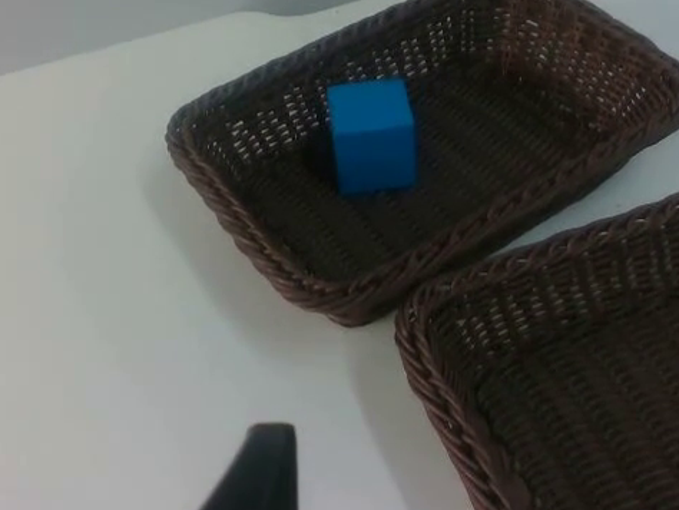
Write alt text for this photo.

A blue cube sits in one of two dark brown woven baskets on a white surface.

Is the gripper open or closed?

Can't tell from this view

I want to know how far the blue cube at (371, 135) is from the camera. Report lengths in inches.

approx. 20.5 inches

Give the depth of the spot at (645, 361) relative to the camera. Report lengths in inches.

approx. 18.8 inches

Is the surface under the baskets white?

Yes, the surface is white.

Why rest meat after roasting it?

Resting helps the meat hold on to its juices when it is cut.

